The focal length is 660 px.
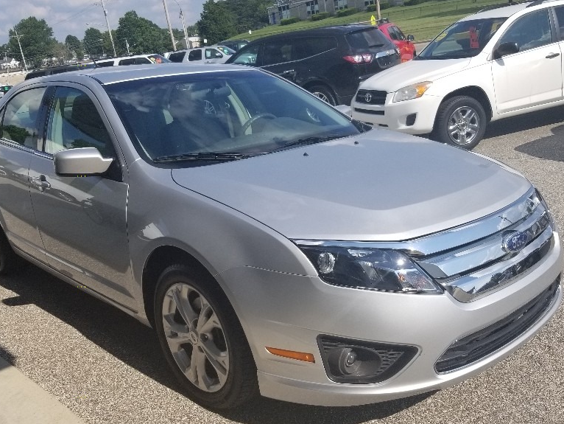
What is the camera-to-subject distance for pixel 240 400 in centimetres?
299

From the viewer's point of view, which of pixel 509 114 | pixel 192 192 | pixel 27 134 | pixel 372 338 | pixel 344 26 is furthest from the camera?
pixel 344 26

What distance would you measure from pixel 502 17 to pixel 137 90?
21.0 feet

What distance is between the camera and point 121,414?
3.28 metres

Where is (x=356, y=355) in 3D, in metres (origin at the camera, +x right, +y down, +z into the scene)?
(0.30, 0.57, 2.65)

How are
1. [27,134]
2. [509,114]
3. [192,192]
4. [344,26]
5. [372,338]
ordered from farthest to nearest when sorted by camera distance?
[344,26], [509,114], [27,134], [192,192], [372,338]

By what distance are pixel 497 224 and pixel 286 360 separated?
1.06 metres

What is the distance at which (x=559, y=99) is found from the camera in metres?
8.78

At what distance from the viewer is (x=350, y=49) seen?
1166cm

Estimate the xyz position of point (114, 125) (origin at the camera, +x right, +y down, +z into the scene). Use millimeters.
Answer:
(-912, -470, 3629)

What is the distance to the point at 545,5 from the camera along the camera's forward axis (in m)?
8.80

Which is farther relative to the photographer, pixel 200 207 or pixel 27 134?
pixel 27 134

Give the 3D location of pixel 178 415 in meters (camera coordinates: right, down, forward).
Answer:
(-0.49, 0.97, 3.21)

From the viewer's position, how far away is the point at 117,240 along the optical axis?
11.4 ft

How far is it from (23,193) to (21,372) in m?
1.22

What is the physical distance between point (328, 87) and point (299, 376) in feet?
31.5

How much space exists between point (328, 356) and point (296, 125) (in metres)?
1.76

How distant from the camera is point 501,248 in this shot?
277 cm

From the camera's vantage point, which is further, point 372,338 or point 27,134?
point 27,134

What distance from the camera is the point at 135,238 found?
10.9 ft

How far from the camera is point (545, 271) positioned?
118 inches

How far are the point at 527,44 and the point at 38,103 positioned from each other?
6.59 meters

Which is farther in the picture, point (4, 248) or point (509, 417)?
point (4, 248)
